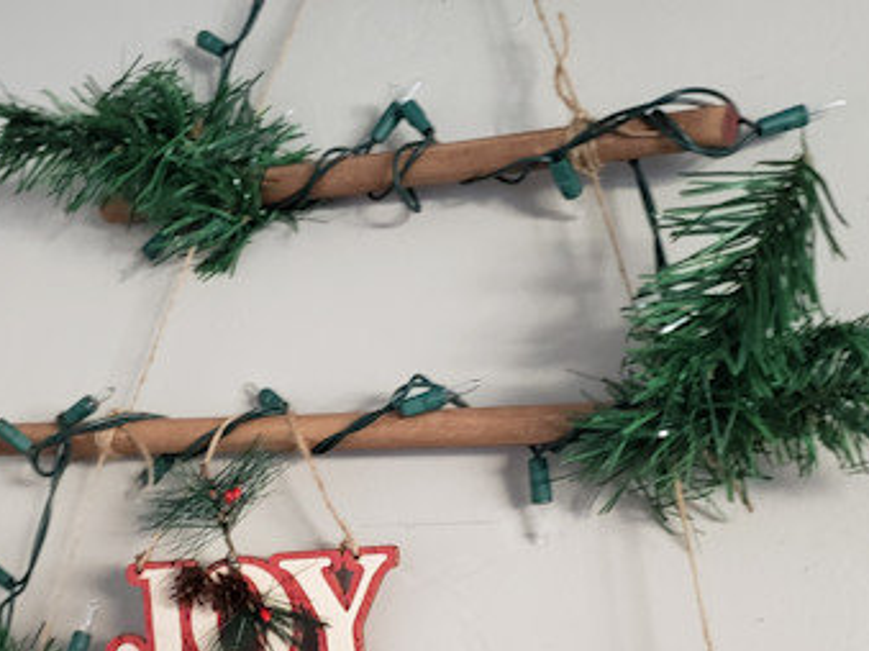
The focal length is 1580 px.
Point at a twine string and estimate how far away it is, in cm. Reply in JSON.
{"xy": [321, 485], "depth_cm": 75.0}
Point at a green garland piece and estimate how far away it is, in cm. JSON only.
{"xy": [765, 357], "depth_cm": 63.4}
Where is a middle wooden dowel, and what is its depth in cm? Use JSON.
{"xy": [329, 424], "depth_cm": 74.3}
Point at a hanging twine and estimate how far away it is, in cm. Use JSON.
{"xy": [75, 516], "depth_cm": 81.3}
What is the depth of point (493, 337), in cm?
74.6
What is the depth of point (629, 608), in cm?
71.8
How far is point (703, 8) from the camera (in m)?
0.73
